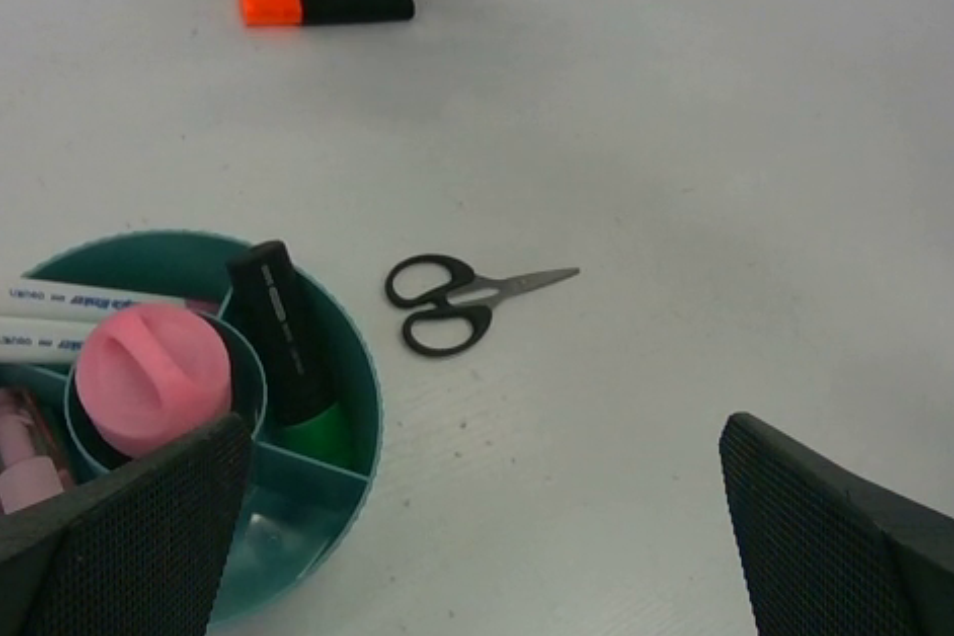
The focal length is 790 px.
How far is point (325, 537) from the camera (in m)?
0.342
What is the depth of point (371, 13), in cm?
48.3
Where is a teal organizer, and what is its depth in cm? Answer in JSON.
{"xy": [300, 501], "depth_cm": 33.8}
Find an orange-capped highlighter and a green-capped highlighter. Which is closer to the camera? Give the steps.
Orange-capped highlighter: at (278, 3), depth ≈ 45.6 cm
Green-capped highlighter: at (270, 298), depth ≈ 29.8 cm
Depths: 29.8 < 45.6
Closer to the camera: green-capped highlighter
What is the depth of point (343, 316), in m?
0.311
